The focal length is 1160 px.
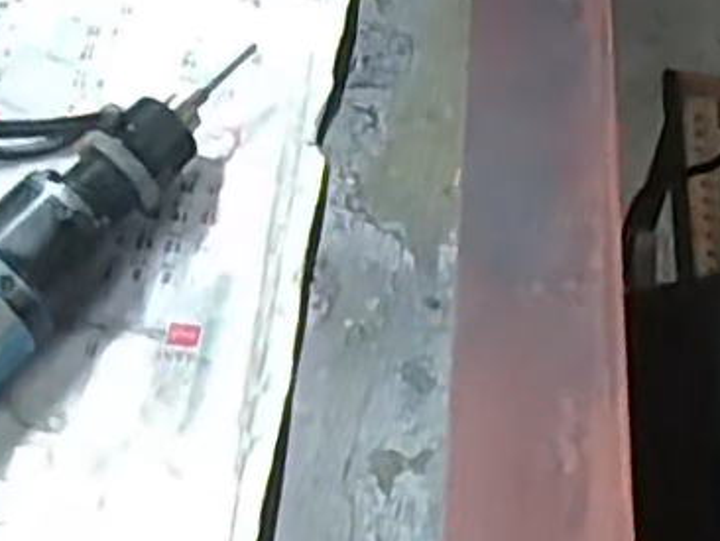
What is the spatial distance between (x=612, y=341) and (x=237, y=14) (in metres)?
0.170

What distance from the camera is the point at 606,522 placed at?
1.008 feet

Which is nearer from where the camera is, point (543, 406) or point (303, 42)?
point (543, 406)

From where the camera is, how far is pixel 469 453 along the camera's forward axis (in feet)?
1.051

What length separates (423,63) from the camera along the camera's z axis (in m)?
0.387

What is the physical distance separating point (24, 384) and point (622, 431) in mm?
169

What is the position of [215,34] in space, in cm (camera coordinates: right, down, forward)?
(-4.9, -8.1, 39.3)

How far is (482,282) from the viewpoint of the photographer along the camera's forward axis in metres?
0.342

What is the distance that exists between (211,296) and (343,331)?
0.041m

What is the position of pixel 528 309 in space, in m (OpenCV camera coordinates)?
(0.049, 0.011, 0.337)

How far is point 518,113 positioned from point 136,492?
0.552ft

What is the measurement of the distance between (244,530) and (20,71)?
7.13 inches

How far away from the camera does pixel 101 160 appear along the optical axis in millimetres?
337

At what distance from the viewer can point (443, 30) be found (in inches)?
15.49

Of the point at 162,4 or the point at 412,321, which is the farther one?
the point at 162,4

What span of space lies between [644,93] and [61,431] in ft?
2.948

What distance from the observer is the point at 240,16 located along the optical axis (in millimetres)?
395

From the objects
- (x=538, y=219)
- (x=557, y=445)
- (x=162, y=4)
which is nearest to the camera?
(x=557, y=445)

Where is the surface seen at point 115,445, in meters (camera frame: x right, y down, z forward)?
(-0.068, 0.049, 0.325)

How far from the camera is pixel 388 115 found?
379 mm

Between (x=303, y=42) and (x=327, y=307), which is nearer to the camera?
(x=327, y=307)

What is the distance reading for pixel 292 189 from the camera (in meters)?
0.362

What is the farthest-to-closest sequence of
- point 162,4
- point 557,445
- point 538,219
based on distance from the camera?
1. point 162,4
2. point 538,219
3. point 557,445
